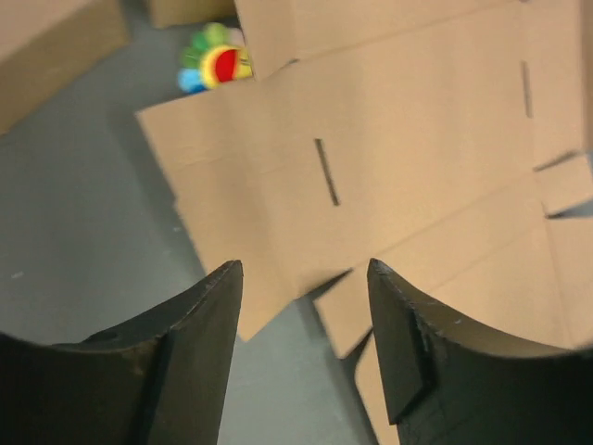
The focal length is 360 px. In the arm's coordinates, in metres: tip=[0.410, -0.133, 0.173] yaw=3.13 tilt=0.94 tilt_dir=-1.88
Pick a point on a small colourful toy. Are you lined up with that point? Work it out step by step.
Small colourful toy: pixel (215, 63)
Where the gripper would land if lowered vertically: (234, 248)
Error right in the image ≈ -0.020 m
Error up in the image ≈ 0.134 m
Image right, in the arm's axes = (cos(yaw), sin(yaw)) = (cos(3.13), sin(3.13)) = (-1.000, 0.012)
Image up, in the arm's axes = (-sin(yaw), cos(yaw)) = (-0.012, -1.000)
Move = error right * image right + error up * image up = -0.020 * (-1.000, 0.012) + 0.134 * (-0.012, -1.000) = (0.018, -0.134) m
Target = tip + move = (0.410, -0.133) + (0.018, -0.134) = (0.428, -0.267) m
Distance to move = sqrt(0.018^2 + (-0.134)^2) = 0.135 m
Lined up (within 0.02 m)? 0.135 >= 0.02, so no
